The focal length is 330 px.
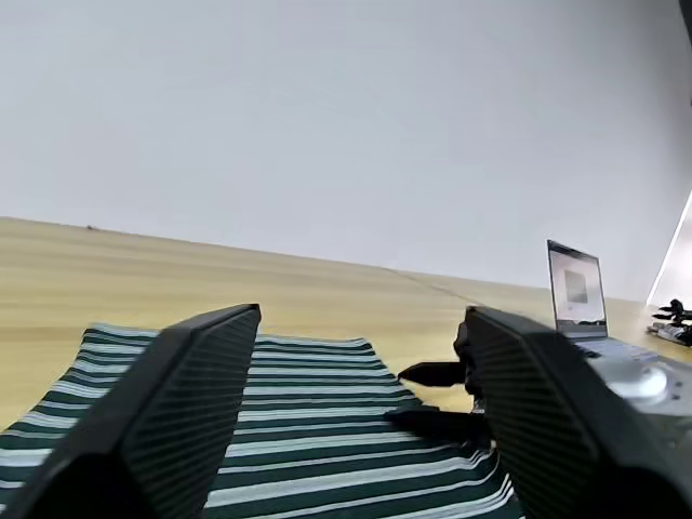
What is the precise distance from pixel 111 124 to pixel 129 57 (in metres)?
0.115

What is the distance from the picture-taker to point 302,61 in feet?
2.230

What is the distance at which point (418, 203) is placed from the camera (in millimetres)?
920

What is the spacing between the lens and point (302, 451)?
0.751 feet

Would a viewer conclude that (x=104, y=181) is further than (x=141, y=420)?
Yes

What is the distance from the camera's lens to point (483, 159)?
965 mm

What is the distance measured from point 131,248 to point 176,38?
1.232ft

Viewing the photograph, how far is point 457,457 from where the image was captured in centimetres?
25.4

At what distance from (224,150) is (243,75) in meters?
0.147

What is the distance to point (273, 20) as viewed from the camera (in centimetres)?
63.0

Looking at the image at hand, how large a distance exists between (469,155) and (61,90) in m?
0.914

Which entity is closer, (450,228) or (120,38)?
(120,38)

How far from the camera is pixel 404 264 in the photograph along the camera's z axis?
0.958m

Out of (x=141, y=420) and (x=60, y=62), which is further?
(x=60, y=62)

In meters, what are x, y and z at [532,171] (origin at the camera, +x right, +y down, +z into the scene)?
(0.579, -0.352, 1.053)

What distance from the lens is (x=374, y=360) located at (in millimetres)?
389

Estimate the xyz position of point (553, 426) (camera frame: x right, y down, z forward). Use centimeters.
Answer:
(3.4, 2.5, 5.6)
